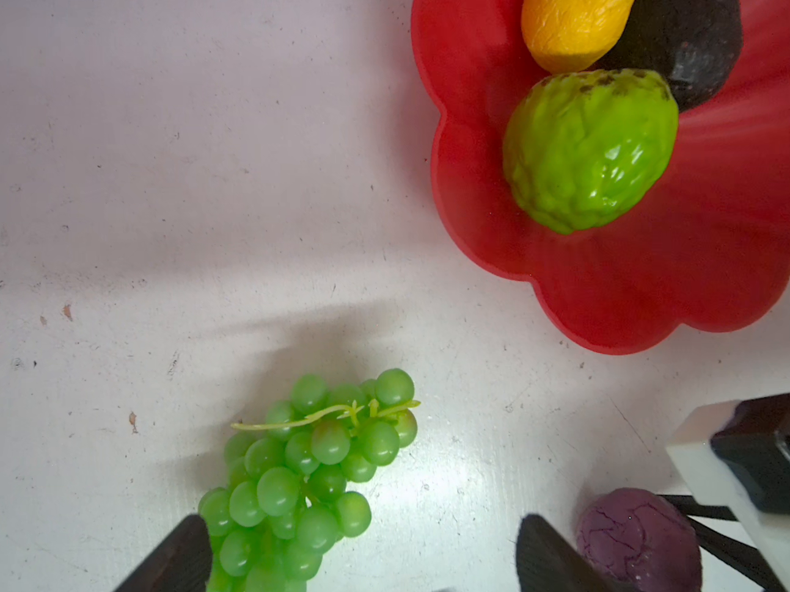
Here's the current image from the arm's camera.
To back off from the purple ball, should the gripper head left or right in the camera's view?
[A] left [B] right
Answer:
[A] left
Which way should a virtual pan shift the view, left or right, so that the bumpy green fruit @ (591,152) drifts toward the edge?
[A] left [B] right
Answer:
[A] left
